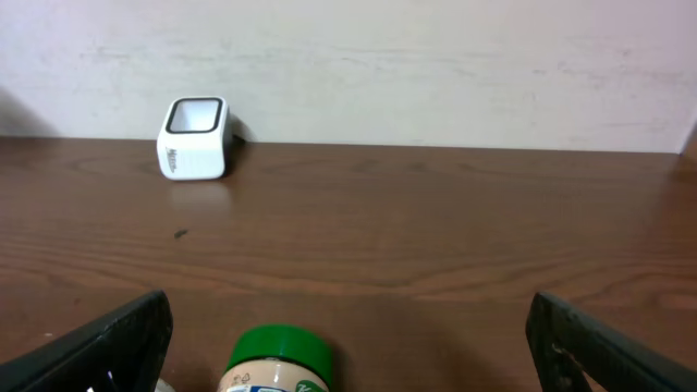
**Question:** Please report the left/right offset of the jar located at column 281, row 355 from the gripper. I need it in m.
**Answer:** Lining my fingers up with the jar located at column 281, row 355 takes a sideways move of 0.036 m to the left.

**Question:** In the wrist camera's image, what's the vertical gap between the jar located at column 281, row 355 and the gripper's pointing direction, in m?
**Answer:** In the gripper's frame, the jar located at column 281, row 355 sits relative to its pointing line, up or down, at 0.093 m down.

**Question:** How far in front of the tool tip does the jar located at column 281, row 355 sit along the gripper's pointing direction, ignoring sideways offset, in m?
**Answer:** Projected onto the approach axis, the distance from the fingertips to the jar located at column 281, row 355 comes to 0.070 m.

